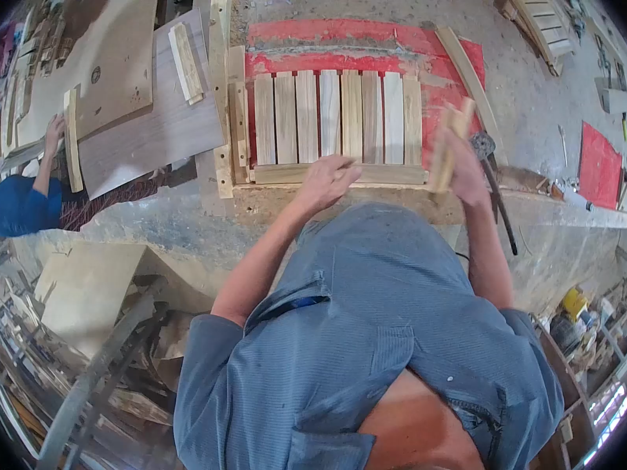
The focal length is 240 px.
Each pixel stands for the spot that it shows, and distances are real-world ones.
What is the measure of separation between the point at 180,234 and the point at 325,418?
1.677m

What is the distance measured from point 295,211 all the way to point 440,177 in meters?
0.271

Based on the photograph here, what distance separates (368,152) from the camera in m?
0.538

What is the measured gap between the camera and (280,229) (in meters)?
0.412

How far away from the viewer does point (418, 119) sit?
491 mm

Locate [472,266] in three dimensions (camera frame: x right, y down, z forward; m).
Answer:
(0.295, 0.059, 0.375)

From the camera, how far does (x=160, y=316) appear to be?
168.1 cm

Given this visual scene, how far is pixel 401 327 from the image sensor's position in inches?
7.72

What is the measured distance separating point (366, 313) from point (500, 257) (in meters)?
0.317

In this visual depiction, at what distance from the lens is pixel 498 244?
33.9cm

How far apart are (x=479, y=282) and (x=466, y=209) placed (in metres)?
0.134

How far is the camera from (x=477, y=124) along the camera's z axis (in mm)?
473

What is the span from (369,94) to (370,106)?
0.095 feet

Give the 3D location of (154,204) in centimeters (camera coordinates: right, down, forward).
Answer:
(-112.2, -21.3, 142.9)

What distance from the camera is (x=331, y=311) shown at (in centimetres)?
22.0

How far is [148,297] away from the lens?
1463mm

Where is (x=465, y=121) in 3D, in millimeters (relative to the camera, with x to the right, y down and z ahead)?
(259, -190, 316)
